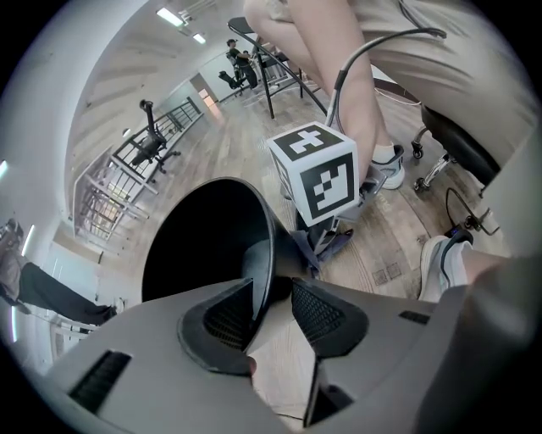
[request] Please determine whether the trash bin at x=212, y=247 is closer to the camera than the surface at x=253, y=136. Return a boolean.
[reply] True
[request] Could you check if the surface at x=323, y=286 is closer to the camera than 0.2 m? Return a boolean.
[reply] True
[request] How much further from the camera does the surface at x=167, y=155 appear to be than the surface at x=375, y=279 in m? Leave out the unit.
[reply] 1.310
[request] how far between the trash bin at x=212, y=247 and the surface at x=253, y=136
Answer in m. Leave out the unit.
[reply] 0.810
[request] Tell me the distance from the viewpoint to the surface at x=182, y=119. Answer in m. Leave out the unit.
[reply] 3.041
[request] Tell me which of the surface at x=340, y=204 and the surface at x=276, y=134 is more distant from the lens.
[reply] surface at x=276, y=134
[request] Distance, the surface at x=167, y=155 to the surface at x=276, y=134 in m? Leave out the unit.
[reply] 1.895
